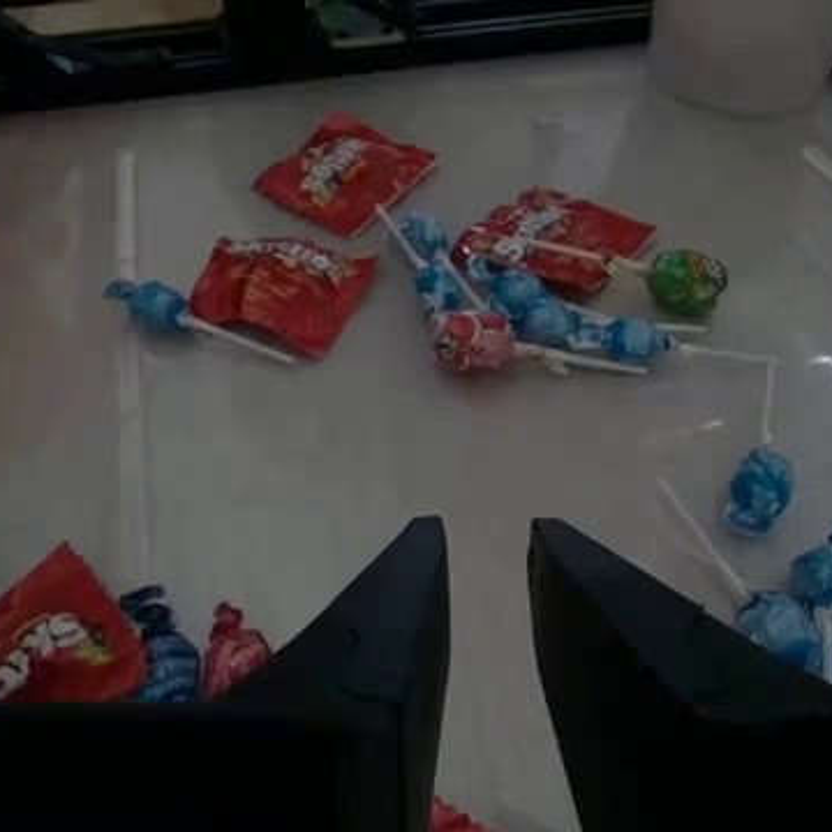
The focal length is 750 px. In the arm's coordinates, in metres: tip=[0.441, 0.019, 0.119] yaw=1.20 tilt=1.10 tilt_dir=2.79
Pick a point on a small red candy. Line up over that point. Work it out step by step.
Small red candy: pixel (474, 345)
Spot straight below the gripper: (477, 802)
Offset right in the picture ~ 0.007 m
Offset up in the picture ~ 0.157 m
Picture right, in the arm's axes = (cos(yaw), sin(yaw)) = (cos(1.20), sin(1.20)) = (0.362, 0.932)
Picture up, in the arm's axes = (-sin(yaw), cos(yaw)) = (-0.932, 0.362)
Move = offset right * picture right + offset up * picture up = 0.007 * (0.362, 0.932) + 0.157 * (-0.932, 0.362) = (-0.144, 0.063) m
Target = tip + move = (0.441, 0.019) + (-0.144, 0.063) = (0.297, 0.082) m
Length of the move = sqrt((-0.144)**2 + 0.063**2) = 0.157 m
Lined up to begin with (within 0.02 m)? 0.157 >= 0.02, so no
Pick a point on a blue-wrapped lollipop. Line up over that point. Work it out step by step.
Blue-wrapped lollipop: pixel (823, 585)
Spot straight below the gripper: (477, 802)
Offset right in the picture ~ 0.108 m
Offset up in the picture ~ 0.056 m
Picture right, in the arm's axes = (cos(yaw), sin(yaw)) = (cos(1.20), sin(1.20)) = (0.362, 0.932)
Picture up, in the arm's axes = (-sin(yaw), cos(yaw)) = (-0.932, 0.362)
Move = offset right * picture right + offset up * picture up = 0.108 * (0.362, 0.932) + 0.056 * (-0.932, 0.362) = (-0.013, 0.121) m
Target = tip + move = (0.441, 0.019) + (-0.013, 0.121) = (0.428, 0.140) m
Length of the move = sqrt((-0.013)**2 + 0.121**2) = 0.122 m
Lined up to begin with (within 0.02 m)? 0.122 >= 0.02, so no
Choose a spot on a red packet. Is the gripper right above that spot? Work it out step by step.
Red packet: pixel (49, 648)
Spot straight below the gripper: (477, 802)
Offset right in the picture ~ -0.115 m
Offset up in the picture ~ 0.030 m
Picture right, in the arm's axes = (cos(yaw), sin(yaw)) = (cos(1.20), sin(1.20)) = (0.362, 0.932)
Picture up, in the arm's axes = (-sin(yaw), cos(yaw)) = (-0.932, 0.362)
Move = offset right * picture right + offset up * picture up = -0.115 * (0.362, 0.932) + 0.030 * (-0.932, 0.362) = (-0.070, -0.096) m
Target = tip + move = (0.441, 0.019) + (-0.070, -0.096) = (0.371, -0.077) m
Length of the move = sqrt((-0.070)**2 + (-0.096)**2) = 0.119 m
Lined up (within 0.02 m)? 0.119 >= 0.02, so no
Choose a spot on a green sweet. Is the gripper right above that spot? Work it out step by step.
Green sweet: pixel (689, 276)
Spot straight below the gripper: (477, 802)
Offset right in the picture ~ 0.101 m
Offset up in the picture ~ 0.202 m
Picture right, in the arm's axes = (cos(yaw), sin(yaw)) = (cos(1.20), sin(1.20)) = (0.362, 0.932)
Picture up, in the arm's axes = (-sin(yaw), cos(yaw)) = (-0.932, 0.362)
Move = offset right * picture right + offset up * picture up = 0.101 * (0.362, 0.932) + 0.202 * (-0.932, 0.362) = (-0.152, 0.167) m
Target = tip + move = (0.441, 0.019) + (-0.152, 0.167) = (0.289, 0.186) m
Length of the move = sqrt((-0.152)**2 + 0.167**2) = 0.226 m
Lined up (within 0.02 m)? 0.226 >= 0.02, so no
